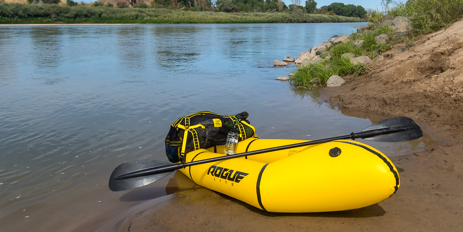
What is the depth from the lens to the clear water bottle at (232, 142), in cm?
331.4
